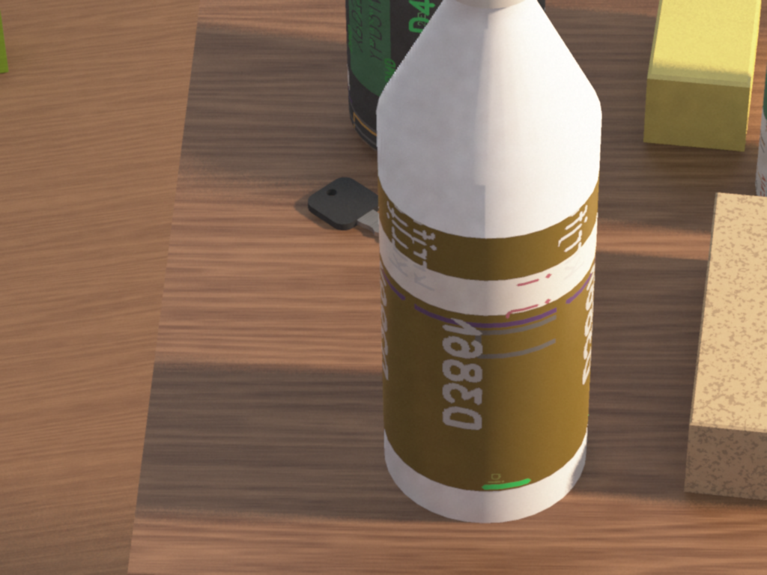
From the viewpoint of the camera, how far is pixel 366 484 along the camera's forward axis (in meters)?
0.940

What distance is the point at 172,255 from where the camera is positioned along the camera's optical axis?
3.367 ft

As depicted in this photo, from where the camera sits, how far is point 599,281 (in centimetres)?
101.2

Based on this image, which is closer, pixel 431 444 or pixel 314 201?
pixel 431 444

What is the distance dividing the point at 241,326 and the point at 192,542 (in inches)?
4.09

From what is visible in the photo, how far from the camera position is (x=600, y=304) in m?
1.003

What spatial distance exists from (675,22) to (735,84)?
4.2cm

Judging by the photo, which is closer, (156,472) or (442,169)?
(442,169)

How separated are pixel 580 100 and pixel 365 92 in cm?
22.0

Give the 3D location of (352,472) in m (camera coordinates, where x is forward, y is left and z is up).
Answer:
(0.944, 0.010, -0.062)

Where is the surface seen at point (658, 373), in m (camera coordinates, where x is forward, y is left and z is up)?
(0.977, -0.095, -0.030)

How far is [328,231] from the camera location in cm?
103.5

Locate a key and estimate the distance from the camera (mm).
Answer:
(346, 205), 1041 mm

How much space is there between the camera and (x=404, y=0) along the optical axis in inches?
39.55

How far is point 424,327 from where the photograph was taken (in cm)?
87.6

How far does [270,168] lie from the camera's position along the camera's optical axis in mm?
1062

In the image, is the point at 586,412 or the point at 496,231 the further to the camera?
the point at 586,412
